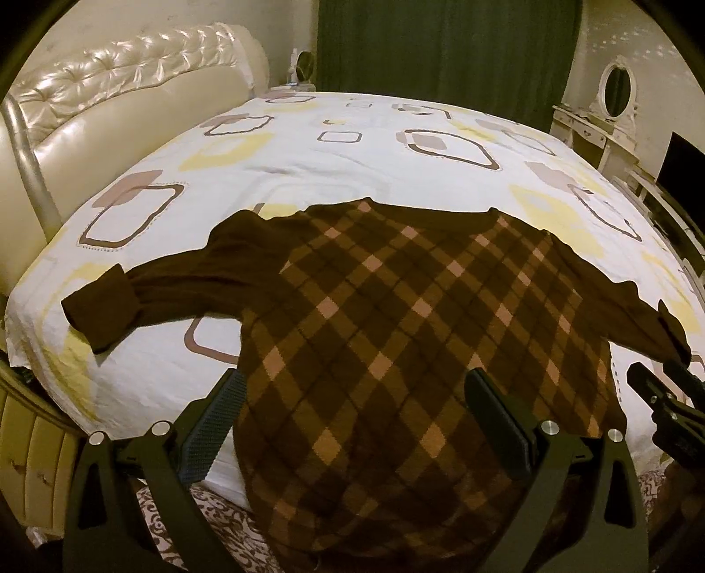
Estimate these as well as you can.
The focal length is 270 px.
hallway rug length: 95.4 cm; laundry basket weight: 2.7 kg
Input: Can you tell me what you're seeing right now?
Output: A long-sleeved brown top is spread out on a bed in a bedroom, with black gripper jaws in the foreground and a dark curtain at the back.
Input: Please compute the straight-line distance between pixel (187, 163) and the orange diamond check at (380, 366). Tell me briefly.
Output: approx 673 mm
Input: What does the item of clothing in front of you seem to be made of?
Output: It seems to be made of knitted fabric.
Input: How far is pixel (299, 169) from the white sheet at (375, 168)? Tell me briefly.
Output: Close to 140 mm.
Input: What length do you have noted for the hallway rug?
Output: The hallway rug is noted as 95.4 cm long.
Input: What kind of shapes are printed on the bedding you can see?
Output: Rounded squares and rectangles
